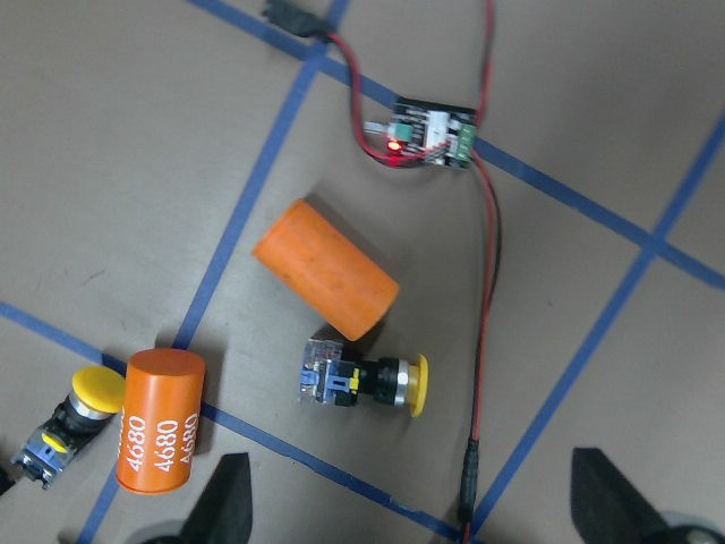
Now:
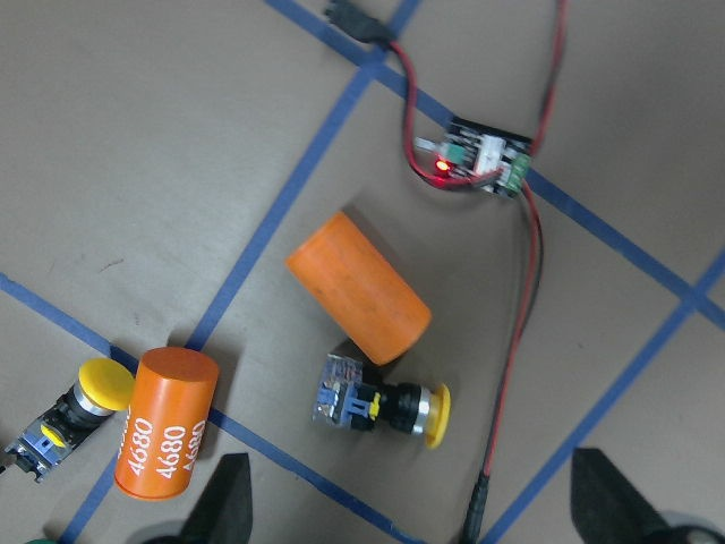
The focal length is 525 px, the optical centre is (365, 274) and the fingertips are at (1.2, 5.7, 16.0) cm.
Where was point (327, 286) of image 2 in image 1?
[294, 270]
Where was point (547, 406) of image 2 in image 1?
[526, 365]
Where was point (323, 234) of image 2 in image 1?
[283, 221]
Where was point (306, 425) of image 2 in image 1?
[295, 409]
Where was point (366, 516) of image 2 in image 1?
[365, 492]
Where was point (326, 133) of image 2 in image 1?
[281, 127]
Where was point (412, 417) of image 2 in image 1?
[393, 388]
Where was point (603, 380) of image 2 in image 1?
[577, 334]
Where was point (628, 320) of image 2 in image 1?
[592, 273]
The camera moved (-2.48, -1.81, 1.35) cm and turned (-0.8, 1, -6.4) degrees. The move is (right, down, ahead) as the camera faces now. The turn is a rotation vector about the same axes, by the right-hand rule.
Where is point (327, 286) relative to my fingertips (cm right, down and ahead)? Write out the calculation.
Same point in image 1: (294, 270)
Lens distortion: small
Without the rotation = (294, 270) rotated by (0.8, -1, 6.4) degrees = (286, 254)
Disparity in x = 286 - 327 = -41 px
Pixels from centre = 286 - 365 = -79 px
Depth = (focal length * move right - pixels from centre * move ahead) / disparity = (525 * (-2.48) - (-79) * 1.35) / (-41) = (-1302 - (-106.65)) / (-41) = -1195.35 / (-41) = 29.2 cm
Right of the camera = (x - centre x) * depth / focal length = (327 - 365) * 29.2 / 525 = -2.1 cm
Down from the camera = (y - centre y) * depth / focal length = (286 - 274) * 29.2 / 525 = 0.7 cm
From the fingertips = (right, down, depth) - fingertips = (-2.1, 0.7, 29.2) - (1.2, 5.7, 16.0) = (-3.3, -5.0, 13.2) cm
Would the fingertips close on that exact spot? no
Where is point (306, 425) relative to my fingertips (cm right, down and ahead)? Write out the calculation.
Same point in image 1: (295, 409)
Lens distortion: small
Without the rotation = (295, 409) rotated by (0.8, -1, 6.4) degrees = (272, 392)
Disparity in x = 272 - 306 = -34 px
Pixels from centre = 272 - 365 = -93 px
Depth = (focal length * move right - pixels from centre * move ahead) / disparity = (525 * (-2.48) - (-93) * 1.35) / (-34) = (-1302 - (-125.55)) / (-34) = -1176.45 / (-34) = 34.6 cm
Right of the camera = (x - centre x) * depth / focal length = (306 - 365) * 34.6 / 525 = -3.9 cm
Down from the camera = (y - centre y) * depth / focal length = (425 - 274) * 34.6 / 525 = 10.0 cm
From the fingertips = (right, down, depth) - fingertips = (-3.9, 10.0, 34.6) - (1.2, 5.7, 16.0) = (-5.1, 4.3, 18.6) cm
Would the fingertips close on that exact spot? no
